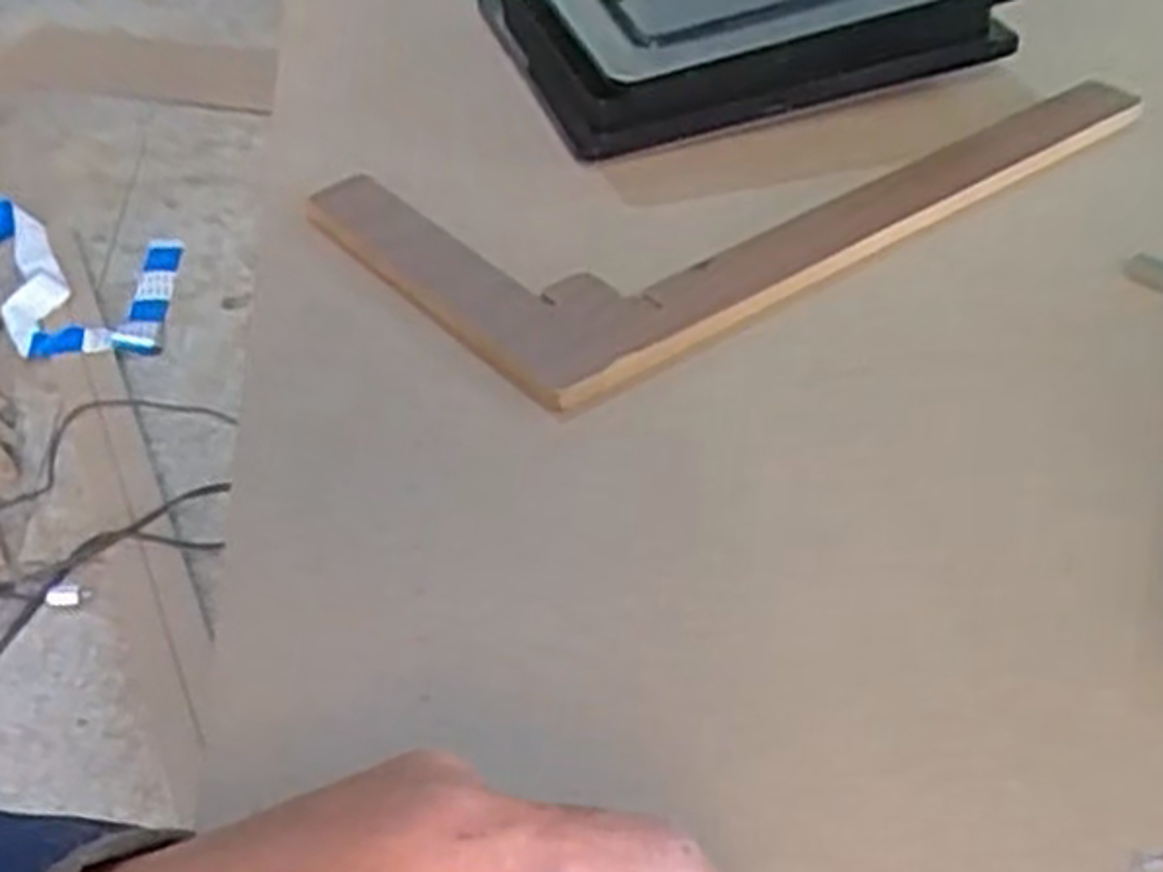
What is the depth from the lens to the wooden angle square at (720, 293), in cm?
54.6
